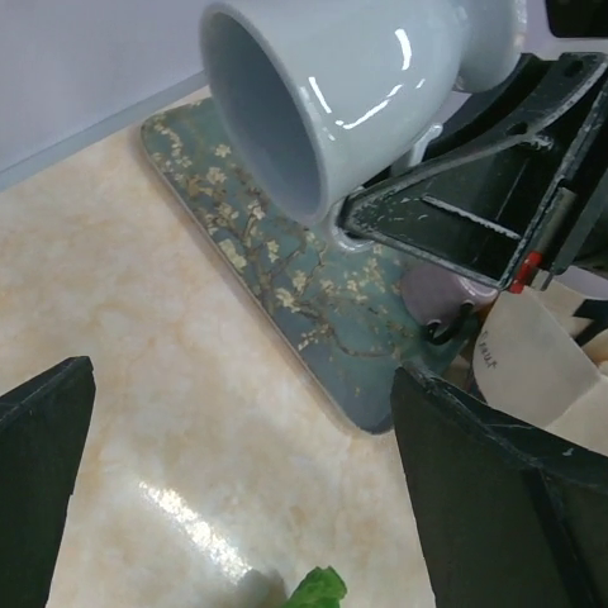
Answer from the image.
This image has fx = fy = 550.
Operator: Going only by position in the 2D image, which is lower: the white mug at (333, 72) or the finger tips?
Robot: The finger tips.
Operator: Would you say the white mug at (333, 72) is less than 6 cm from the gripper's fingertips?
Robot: No.
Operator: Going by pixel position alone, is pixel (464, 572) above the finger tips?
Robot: No.
